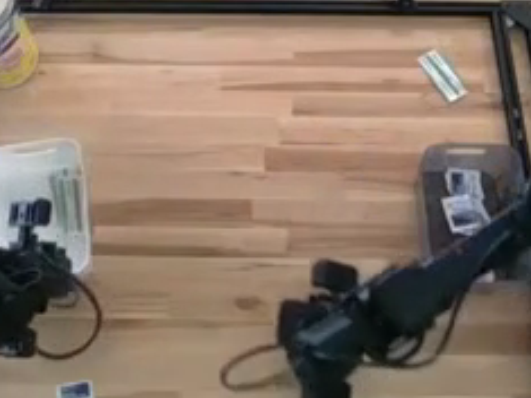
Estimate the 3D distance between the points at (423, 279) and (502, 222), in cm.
10.1
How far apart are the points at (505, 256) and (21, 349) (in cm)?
52.0
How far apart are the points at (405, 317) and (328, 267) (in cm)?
19.4
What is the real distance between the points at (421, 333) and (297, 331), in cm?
16.6
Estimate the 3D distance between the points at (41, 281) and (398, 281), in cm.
37.9
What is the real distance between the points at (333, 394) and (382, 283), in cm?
19.3
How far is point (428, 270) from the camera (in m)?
0.730
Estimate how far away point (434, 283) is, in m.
0.725
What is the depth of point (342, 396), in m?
0.863
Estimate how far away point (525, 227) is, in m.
0.669
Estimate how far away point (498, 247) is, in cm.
68.5
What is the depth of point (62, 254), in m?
0.790
